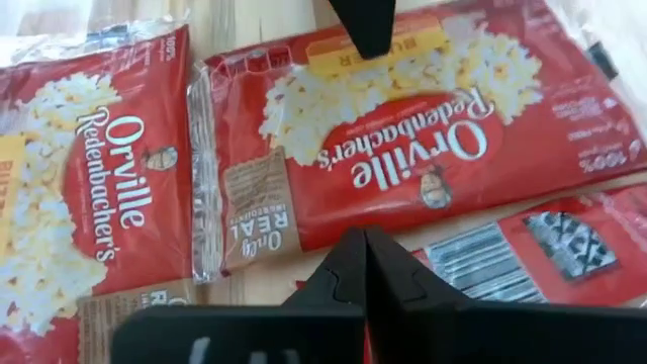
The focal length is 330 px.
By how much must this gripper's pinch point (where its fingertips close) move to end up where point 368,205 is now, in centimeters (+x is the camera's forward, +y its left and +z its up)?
(1.2, -0.5, 1.1)

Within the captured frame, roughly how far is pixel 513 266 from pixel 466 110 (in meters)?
0.062

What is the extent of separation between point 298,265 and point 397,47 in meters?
0.107

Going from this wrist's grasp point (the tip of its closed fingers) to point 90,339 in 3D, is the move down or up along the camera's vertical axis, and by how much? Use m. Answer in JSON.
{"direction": "down", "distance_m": 0.035}

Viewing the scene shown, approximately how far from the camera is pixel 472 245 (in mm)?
115

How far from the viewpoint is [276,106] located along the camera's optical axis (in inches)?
5.61

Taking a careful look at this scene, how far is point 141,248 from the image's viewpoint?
0.403ft

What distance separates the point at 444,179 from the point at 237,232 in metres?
0.081

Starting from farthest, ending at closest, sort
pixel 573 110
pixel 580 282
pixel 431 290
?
pixel 573 110 → pixel 580 282 → pixel 431 290

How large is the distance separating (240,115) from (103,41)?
0.319 feet

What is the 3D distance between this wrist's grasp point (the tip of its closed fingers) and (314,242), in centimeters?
1.9

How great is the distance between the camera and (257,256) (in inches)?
4.91

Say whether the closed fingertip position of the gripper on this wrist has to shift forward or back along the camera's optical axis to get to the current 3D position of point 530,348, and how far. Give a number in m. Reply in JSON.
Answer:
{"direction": "back", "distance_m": 0.074}

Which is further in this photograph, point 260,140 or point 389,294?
point 260,140

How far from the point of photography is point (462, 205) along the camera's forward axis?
0.119 m

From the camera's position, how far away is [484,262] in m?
0.112

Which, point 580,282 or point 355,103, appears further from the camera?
point 355,103

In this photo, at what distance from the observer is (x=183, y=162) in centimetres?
13.6

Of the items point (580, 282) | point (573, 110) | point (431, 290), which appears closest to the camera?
point (431, 290)

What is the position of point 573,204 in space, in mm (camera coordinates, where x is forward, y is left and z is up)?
(118, -89, -7)

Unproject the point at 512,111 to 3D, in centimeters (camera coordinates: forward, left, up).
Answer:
(13.1, -7.4, 2.9)

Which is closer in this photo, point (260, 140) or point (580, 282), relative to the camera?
point (580, 282)

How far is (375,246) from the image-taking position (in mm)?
87

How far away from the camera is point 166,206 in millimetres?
128

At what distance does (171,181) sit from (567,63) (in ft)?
0.564

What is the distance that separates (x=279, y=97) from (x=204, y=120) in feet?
0.112

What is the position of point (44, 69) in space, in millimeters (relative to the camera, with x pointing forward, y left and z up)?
(164, 142, 58)
